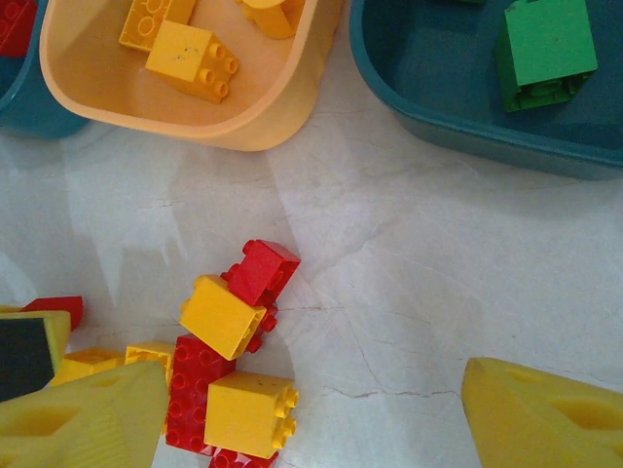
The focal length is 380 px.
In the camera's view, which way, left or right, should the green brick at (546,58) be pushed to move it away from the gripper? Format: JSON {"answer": "right"}
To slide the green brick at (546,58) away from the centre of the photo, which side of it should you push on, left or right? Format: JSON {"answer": "left"}
